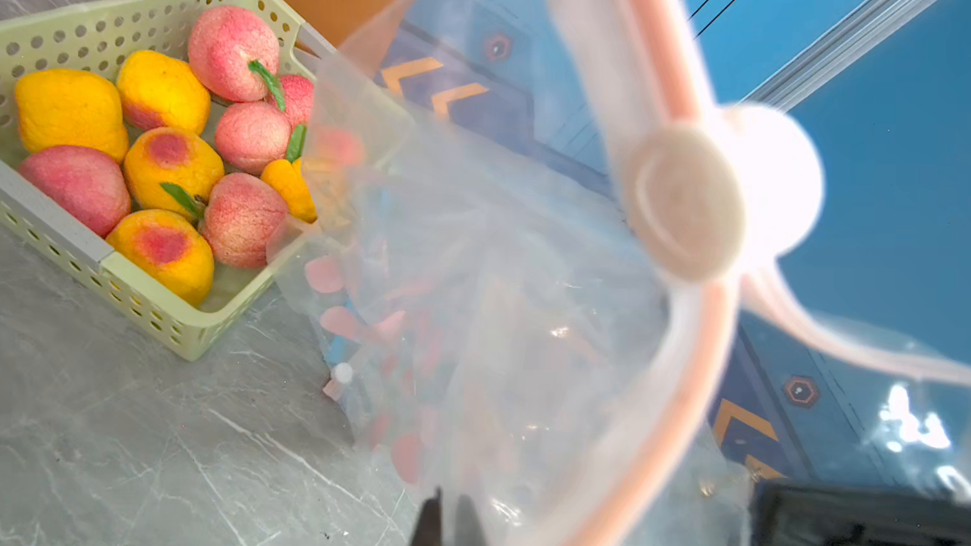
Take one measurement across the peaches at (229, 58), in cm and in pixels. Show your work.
Actual span ≈ 6.6 cm
Edges: (214, 93), (252, 12)
Span in the image = √((252 - 214)² + (93 - 12)²) = 89 px
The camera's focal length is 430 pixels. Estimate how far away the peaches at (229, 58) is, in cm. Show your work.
Depth = focal length · actual span / span in the image = 430 · 6.6 / 89 = 31.9 cm
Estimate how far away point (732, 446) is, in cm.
70.1
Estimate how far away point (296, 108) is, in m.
0.41
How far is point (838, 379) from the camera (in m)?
0.60
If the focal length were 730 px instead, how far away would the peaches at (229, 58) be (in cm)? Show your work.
Depth = focal length · actual span / span in the image = 730 · 6.6 / 89 = 54.1 cm
